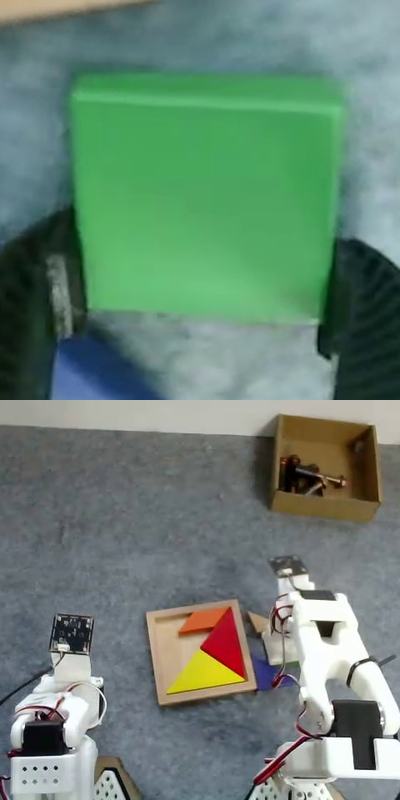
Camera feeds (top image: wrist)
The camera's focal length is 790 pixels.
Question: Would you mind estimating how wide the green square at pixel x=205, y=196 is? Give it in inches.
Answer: About 1.4 in

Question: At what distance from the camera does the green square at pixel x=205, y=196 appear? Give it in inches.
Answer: About 4.0 in

